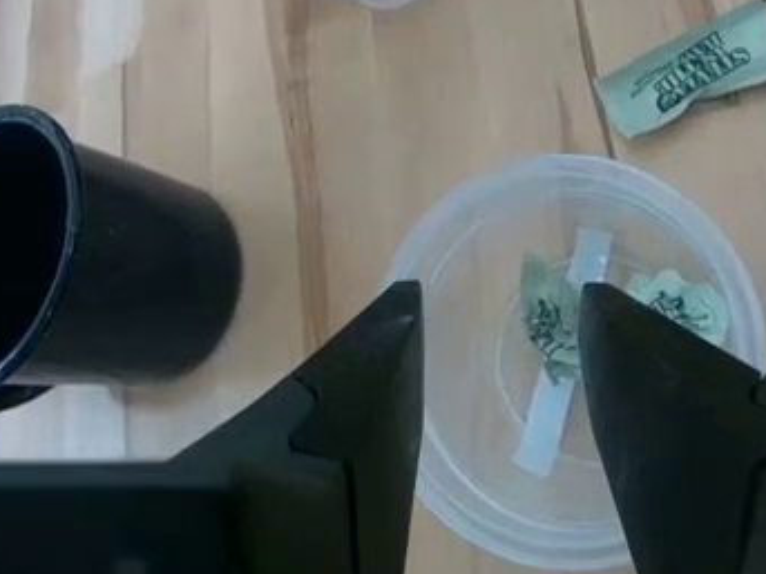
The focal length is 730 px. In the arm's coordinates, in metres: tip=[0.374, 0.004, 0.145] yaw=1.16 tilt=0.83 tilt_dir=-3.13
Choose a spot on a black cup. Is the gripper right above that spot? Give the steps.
Black cup: pixel (61, 273)
Going straight down, the gripper lands at: (652, 397)
Gap right in the picture ≈ -0.160 m
Gap up in the picture ≈ 0.036 m
Picture right, in the arm's axes = (cos(yaw), sin(yaw)) = (cos(1.16), sin(1.16)) = (0.399, 0.917)
Picture up, in the arm's axes = (-sin(yaw), cos(yaw)) = (-0.917, 0.399)
Move = gap right × picture right + gap up × picture up = -0.160 × (0.399, 0.917) + 0.036 × (-0.917, 0.399) = (-0.097, -0.132) m
Goal = tip + move = (0.374, 0.004) + (-0.097, -0.132) = (0.277, -0.128) m
Distance to move = √((-0.097)² + (-0.132)²) = 0.164 m
Lined up (within 0.02 m)? 0.164 ≥ 0.02, so no
